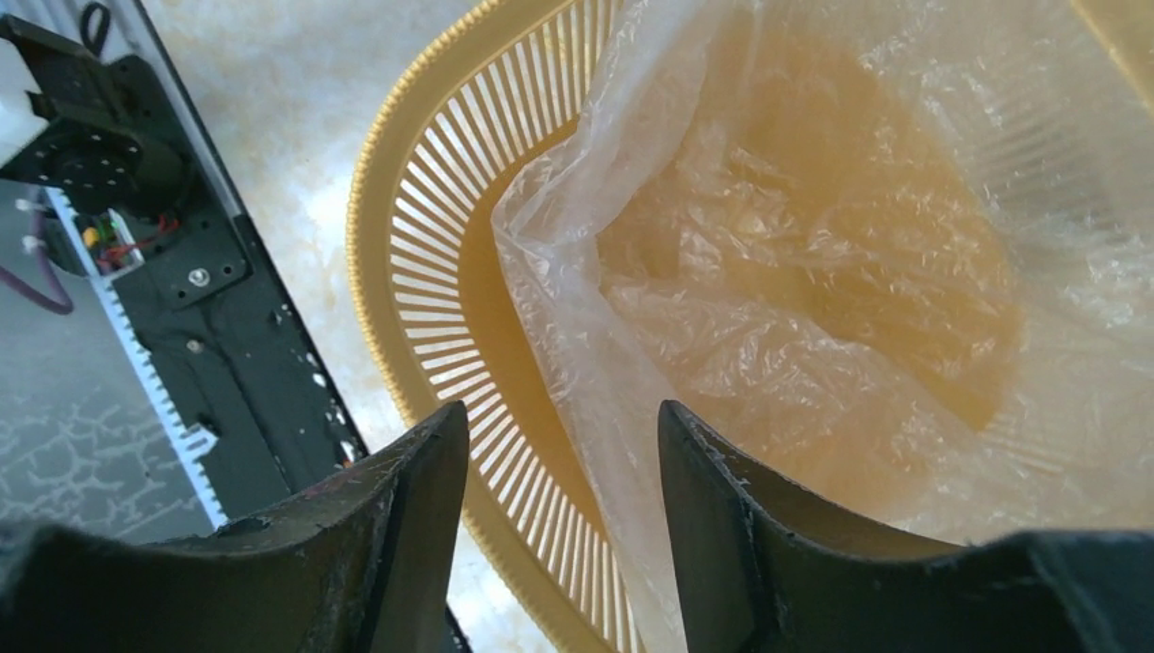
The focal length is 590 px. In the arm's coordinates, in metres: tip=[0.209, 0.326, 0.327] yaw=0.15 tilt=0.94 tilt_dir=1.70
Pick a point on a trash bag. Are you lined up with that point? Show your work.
Trash bag: pixel (823, 237)
Going straight down, the gripper lands at: (561, 406)
Error right in the image ≈ 0.128 m
Error up in the image ≈ 0.076 m
Image right, in the arm's axes = (cos(yaw), sin(yaw)) = (cos(0.15), sin(0.15)) = (0.989, 0.149)
Image up, in the arm's axes = (-sin(yaw), cos(yaw)) = (-0.149, 0.989)
Move = error right × image right + error up × image up = 0.128 × (0.989, 0.149) + 0.076 × (-0.149, 0.989) = (0.115, 0.094) m
Target = tip + move = (0.209, 0.326) + (0.115, 0.094) = (0.324, 0.420) m
Length of the move = √(0.115² + 0.094²) = 0.149 m
Lined up (within 0.02 m)? 0.149 ≥ 0.02, so no
